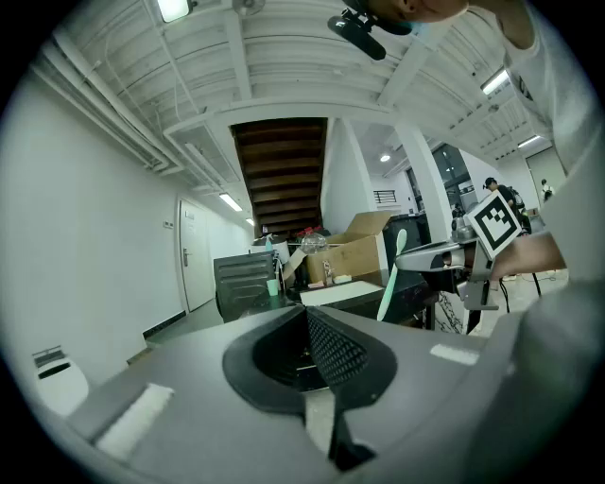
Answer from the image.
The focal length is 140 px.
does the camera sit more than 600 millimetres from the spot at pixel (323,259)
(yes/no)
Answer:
yes
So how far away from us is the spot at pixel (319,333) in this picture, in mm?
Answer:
Roughly 87 millimetres.
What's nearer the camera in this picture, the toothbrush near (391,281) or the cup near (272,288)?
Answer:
The toothbrush, it seems.
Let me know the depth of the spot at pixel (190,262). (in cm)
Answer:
214.3 centimetres or so.
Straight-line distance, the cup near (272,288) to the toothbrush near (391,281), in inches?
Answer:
About 29.8 inches, straight-line.
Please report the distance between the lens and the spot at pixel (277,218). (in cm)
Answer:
About 272.6 centimetres.
